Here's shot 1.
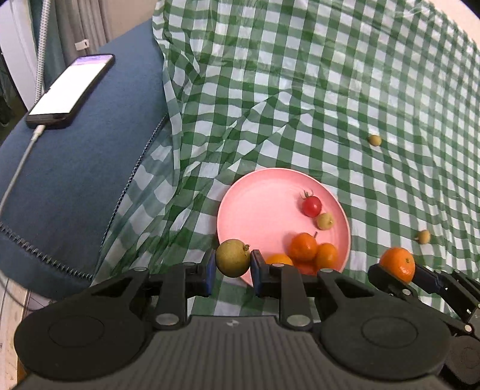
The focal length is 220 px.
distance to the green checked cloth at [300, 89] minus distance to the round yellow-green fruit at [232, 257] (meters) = 0.360
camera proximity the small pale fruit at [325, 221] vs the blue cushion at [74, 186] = blue cushion
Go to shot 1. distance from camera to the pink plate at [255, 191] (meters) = 0.339
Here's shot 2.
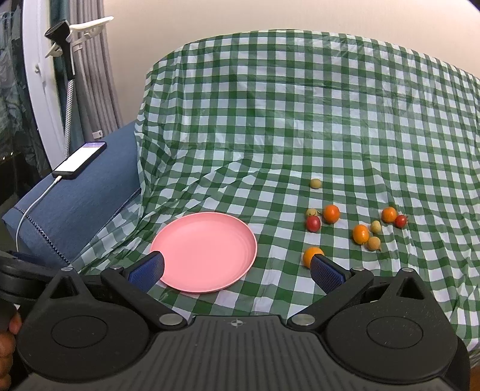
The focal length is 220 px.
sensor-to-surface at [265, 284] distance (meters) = 0.353
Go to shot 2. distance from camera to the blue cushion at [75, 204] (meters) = 0.358
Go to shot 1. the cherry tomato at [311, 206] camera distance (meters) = 0.323
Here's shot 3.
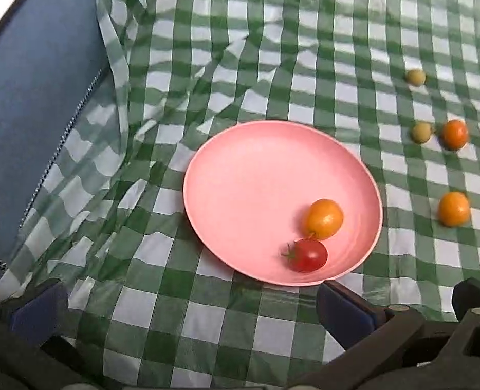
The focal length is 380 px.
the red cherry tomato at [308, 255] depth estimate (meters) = 0.329
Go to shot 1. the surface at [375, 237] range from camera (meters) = 0.328
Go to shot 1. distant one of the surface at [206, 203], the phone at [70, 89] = surface at [206, 203]
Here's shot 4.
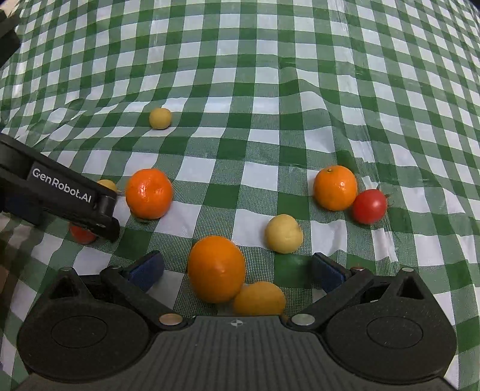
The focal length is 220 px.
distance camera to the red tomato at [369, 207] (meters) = 0.156
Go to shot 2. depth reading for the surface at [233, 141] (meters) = 0.697
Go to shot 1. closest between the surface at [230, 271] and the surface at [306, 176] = surface at [230, 271]
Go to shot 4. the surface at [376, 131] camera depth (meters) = 0.228
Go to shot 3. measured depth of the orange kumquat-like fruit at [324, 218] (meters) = 0.344
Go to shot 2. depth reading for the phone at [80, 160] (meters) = 0.414
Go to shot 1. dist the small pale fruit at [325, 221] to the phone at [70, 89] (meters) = 0.401
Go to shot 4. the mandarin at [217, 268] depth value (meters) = 0.117
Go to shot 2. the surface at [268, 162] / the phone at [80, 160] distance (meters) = 0.522
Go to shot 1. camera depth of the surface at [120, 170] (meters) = 0.268
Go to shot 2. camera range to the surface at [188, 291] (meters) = 0.331
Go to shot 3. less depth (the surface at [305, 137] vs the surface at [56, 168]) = surface at [56, 168]
